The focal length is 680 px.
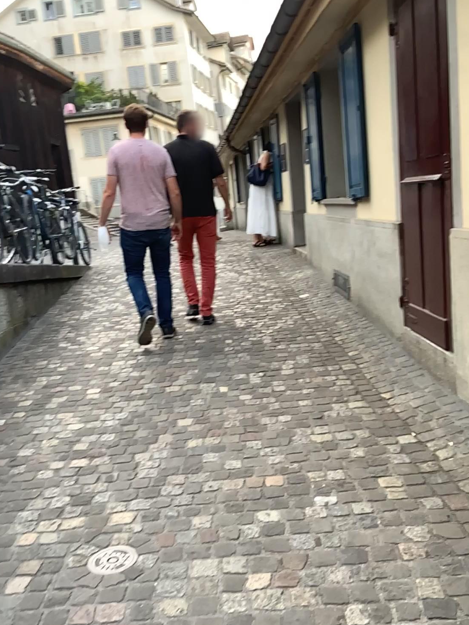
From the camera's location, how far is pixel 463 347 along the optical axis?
11.6 ft

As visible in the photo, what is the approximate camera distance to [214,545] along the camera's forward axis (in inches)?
103

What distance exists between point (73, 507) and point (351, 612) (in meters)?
1.39

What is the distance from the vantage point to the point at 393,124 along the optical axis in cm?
456

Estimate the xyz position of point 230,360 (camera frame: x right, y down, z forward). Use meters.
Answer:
(-0.03, 0.35, 4.92)

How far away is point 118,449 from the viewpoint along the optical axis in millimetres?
3571

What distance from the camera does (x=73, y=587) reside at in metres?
2.44

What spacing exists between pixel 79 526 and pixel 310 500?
972 millimetres

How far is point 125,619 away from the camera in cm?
223

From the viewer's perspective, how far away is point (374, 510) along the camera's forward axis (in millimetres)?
2743

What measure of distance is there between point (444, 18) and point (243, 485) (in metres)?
2.48

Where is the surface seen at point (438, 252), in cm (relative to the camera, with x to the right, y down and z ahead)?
(113, -34, 374)

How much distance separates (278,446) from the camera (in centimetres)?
345

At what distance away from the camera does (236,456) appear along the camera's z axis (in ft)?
11.1

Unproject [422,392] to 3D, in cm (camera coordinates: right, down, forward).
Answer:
(109, 46, 391)

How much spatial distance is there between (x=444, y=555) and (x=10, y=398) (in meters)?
3.11
